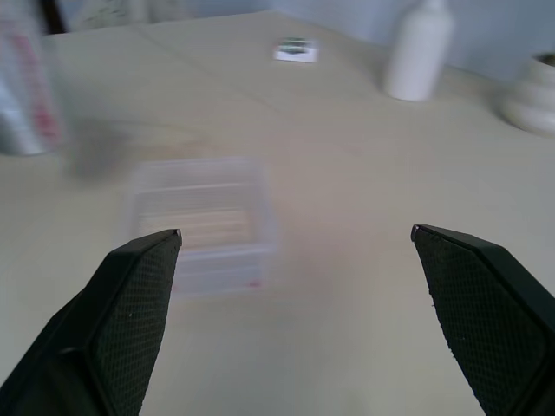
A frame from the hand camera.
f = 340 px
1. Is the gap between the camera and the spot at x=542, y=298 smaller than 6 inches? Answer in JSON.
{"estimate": true}
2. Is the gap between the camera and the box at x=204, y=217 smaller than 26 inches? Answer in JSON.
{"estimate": true}
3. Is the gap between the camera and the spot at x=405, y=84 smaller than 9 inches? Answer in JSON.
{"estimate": false}
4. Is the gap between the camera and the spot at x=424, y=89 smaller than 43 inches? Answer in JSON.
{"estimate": true}
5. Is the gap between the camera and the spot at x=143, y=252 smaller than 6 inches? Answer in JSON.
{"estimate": true}
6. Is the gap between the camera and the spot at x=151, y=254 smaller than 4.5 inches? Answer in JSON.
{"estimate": true}
